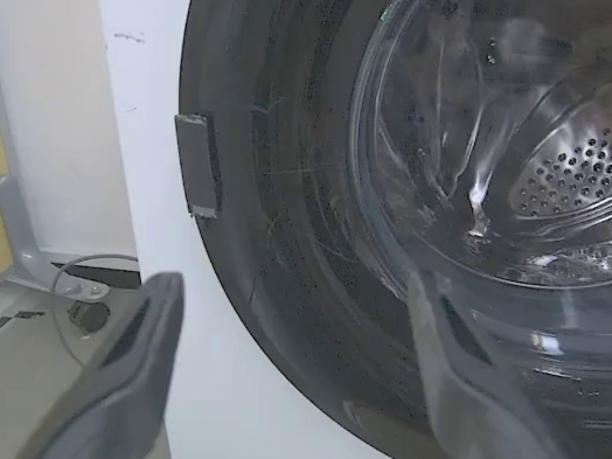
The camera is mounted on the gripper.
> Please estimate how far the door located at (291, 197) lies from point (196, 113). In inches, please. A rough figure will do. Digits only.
3
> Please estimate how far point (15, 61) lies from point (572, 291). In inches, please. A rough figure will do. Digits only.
36
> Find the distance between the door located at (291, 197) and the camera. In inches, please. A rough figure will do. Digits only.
14
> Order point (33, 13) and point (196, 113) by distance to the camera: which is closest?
point (196, 113)
